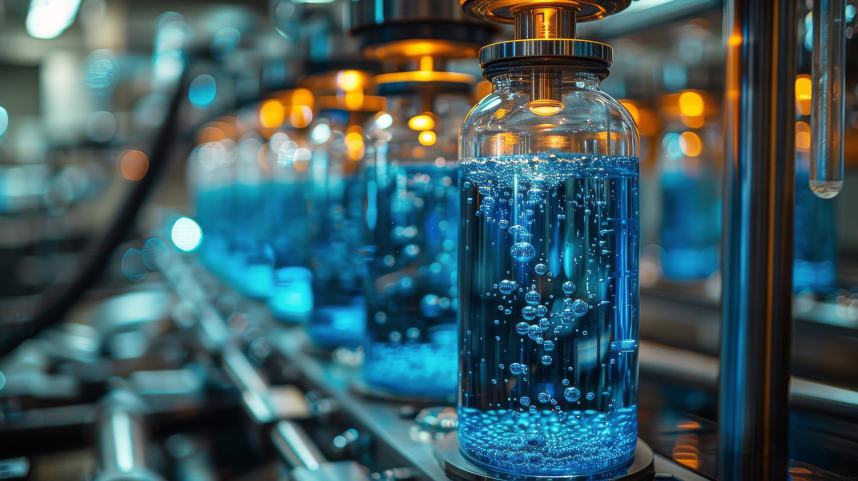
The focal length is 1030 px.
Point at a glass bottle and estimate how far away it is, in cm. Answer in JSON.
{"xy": [413, 233], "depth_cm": 67.3}
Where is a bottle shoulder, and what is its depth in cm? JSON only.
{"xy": [565, 119], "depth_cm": 44.0}
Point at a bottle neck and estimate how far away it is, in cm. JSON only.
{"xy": [543, 79], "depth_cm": 44.3}
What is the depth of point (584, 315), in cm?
44.1
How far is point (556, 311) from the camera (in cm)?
44.0
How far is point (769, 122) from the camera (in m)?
0.440
